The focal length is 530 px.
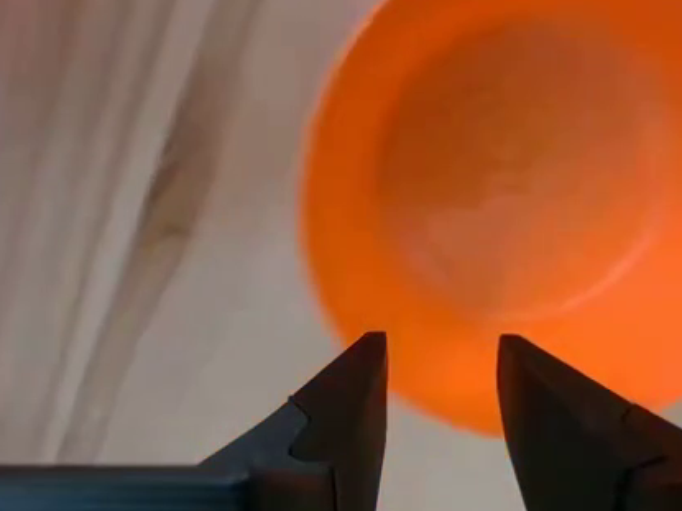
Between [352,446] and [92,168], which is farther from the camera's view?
[92,168]

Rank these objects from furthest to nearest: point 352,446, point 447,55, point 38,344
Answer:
point 38,344 > point 447,55 > point 352,446

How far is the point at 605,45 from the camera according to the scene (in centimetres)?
14.0

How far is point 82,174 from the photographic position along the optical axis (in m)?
0.16

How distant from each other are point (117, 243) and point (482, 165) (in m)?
0.11

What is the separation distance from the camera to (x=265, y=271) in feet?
0.57

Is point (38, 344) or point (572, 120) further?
point (38, 344)

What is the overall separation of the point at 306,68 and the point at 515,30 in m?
0.06

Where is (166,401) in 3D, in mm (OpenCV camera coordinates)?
(-60, 51, 192)

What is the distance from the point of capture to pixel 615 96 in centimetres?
14.6

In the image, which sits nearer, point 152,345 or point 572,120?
point 572,120

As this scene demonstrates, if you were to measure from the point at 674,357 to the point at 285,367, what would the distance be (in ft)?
0.40

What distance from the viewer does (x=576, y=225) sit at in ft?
0.53

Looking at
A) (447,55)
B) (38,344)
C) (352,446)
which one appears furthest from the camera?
(38,344)

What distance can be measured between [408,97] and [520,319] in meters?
0.08

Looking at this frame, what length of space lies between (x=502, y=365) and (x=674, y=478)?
0.05 meters

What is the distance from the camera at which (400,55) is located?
134 millimetres

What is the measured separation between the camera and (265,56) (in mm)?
150

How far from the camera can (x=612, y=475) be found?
2.29 inches

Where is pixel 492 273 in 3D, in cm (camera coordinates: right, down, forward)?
(4.9, 0.6, 16.6)

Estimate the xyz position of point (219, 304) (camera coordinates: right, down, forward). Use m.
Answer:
(-0.039, 0.016, 0.178)

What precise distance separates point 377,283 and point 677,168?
9.6 cm

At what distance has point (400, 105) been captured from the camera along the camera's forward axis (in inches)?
5.88
